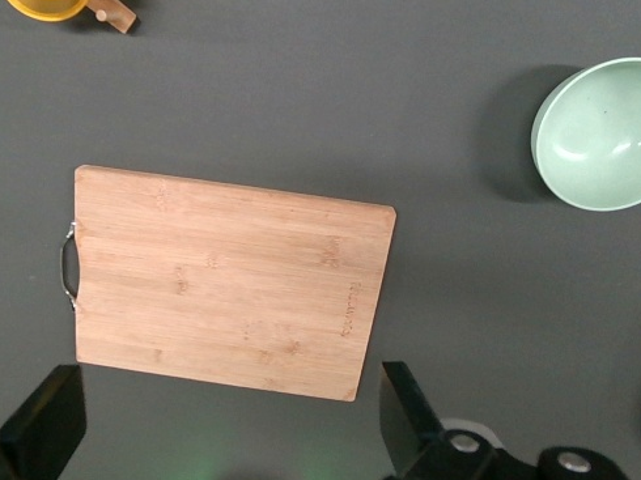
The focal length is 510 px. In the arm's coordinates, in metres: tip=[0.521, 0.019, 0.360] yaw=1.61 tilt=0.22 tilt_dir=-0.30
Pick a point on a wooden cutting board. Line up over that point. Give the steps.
Wooden cutting board: at (213, 283)
Going straight down, the gripper lands at: (282, 159)
Gap right in the picture ≈ -0.074 m
Gap up in the picture ≈ -0.133 m
Picture right, in the arm's axes = (cos(yaw), sin(yaw)) = (cos(1.61), sin(1.61)) = (-0.039, 0.999)
Picture up, in the arm's axes = (-sin(yaw), cos(yaw)) = (-0.999, -0.039)
Move = gap right * picture right + gap up * picture up = -0.074 * (-0.039, 0.999) + (-0.133) * (-0.999, -0.039) = (0.136, -0.069) m
Target = tip + move = (0.521, 0.019) + (0.136, -0.069) = (0.657, -0.050) m
Length of the move = sqrt(0.136^2 + (-0.069)^2) = 0.153 m
Lined up before moving (within 0.02 m)? 0.153 >= 0.02, so no
